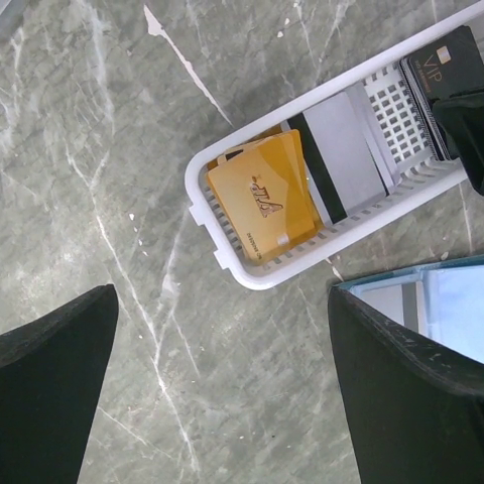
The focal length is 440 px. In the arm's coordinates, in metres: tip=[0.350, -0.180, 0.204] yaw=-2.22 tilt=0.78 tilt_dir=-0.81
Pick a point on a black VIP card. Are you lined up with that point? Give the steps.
Black VIP card: pixel (449, 66)
Where the gripper would land if it went straight down: (191, 237)
Gap right in the picture: about 0.191 m
Gap up in the picture: about 0.131 m
Picture right, in the arm's axes = (cos(yaw), sin(yaw)) = (cos(-2.22), sin(-2.22)) = (-0.605, -0.797)
Picture up, in the arm's axes = (-sin(yaw), cos(yaw)) = (0.797, -0.605)
Move = gap right * picture right + gap up * picture up = 0.191 * (-0.605, -0.797) + 0.131 * (0.797, -0.605) = (-0.011, -0.231) m
Goal = tip + move = (0.350, -0.180) + (-0.011, -0.231) = (0.339, -0.411) m
Distance to move = sqrt((-0.011)^2 + (-0.231)^2) = 0.231 m
Lined up (within 0.02 m)? 0.231 >= 0.02, so no
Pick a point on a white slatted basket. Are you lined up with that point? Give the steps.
White slatted basket: pixel (200, 202)
Where the gripper would land if it went straight down: (191, 237)
Gap right in the picture: about 0.003 m
Gap up in the picture: about 0.027 m
Picture right, in the arm's axes = (cos(yaw), sin(yaw)) = (cos(-2.22), sin(-2.22)) = (-0.605, -0.797)
Picture up, in the arm's axes = (-sin(yaw), cos(yaw)) = (0.797, -0.605)
Move = gap right * picture right + gap up * picture up = 0.003 * (-0.605, -0.797) + 0.027 * (0.797, -0.605) = (0.020, -0.019) m
Goal = tip + move = (0.350, -0.180) + (0.020, -0.019) = (0.370, -0.199) m
Distance to move = sqrt(0.020^2 + (-0.019)^2) = 0.028 m
Lined up (within 0.02 m)? 0.028 >= 0.02, so no
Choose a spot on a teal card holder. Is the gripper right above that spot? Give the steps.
Teal card holder: pixel (458, 314)
Where the gripper would land if it went straight down: (191, 237)
Gap right in the picture: about 0.224 m
Gap up in the picture: about -0.065 m
Picture right, in the arm's axes = (cos(yaw), sin(yaw)) = (cos(-2.22), sin(-2.22)) = (-0.605, -0.797)
Picture up, in the arm's axes = (-sin(yaw), cos(yaw)) = (0.797, -0.605)
Move = gap right * picture right + gap up * picture up = 0.224 * (-0.605, -0.797) + (-0.065) * (0.797, -0.605) = (-0.187, -0.139) m
Goal = tip + move = (0.350, -0.180) + (-0.187, -0.139) = (0.163, -0.319) m
Distance to move = sqrt((-0.187)^2 + (-0.139)^2) = 0.233 m
Lined up (within 0.02 m)? 0.233 >= 0.02, so no
